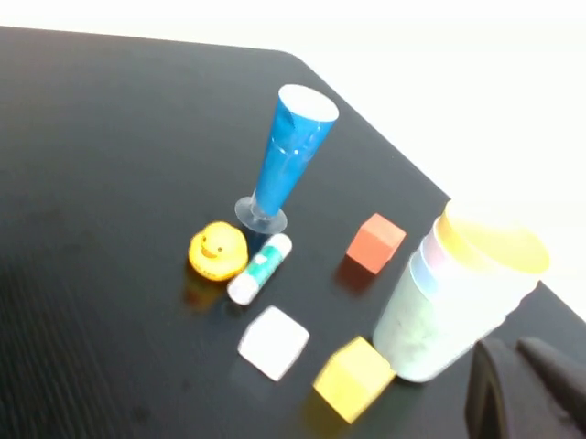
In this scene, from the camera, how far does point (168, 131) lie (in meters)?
0.551

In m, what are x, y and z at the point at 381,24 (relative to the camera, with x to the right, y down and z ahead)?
(0.135, -0.285, 0.785)

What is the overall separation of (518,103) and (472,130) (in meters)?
0.066

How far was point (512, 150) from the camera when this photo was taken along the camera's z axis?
65.9 centimetres

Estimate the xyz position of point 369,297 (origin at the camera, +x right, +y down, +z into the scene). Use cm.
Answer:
(7.0, 6.0, 46.3)

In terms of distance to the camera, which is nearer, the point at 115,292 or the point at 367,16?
the point at 115,292

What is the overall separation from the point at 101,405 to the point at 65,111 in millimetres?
309

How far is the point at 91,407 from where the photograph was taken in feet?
1.022

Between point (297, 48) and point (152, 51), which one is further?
point (297, 48)

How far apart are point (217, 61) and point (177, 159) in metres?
0.252

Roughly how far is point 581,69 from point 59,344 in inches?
22.40

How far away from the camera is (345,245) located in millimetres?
510

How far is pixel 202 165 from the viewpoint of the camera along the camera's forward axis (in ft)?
1.724

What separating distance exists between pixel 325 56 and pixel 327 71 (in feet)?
0.079

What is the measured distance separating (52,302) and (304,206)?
0.838 ft

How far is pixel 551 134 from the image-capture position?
2.039ft

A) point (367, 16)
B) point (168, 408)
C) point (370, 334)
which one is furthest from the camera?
point (367, 16)

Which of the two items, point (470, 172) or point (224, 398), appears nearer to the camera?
point (224, 398)

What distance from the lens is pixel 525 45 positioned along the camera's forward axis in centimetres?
63.3

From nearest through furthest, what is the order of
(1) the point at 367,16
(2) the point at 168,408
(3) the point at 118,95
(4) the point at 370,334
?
(2) the point at 168,408
(4) the point at 370,334
(3) the point at 118,95
(1) the point at 367,16

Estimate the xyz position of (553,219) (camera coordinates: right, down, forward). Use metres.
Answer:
(0.302, -0.007, 0.630)

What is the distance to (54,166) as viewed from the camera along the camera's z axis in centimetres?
45.2

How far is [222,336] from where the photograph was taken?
380 mm
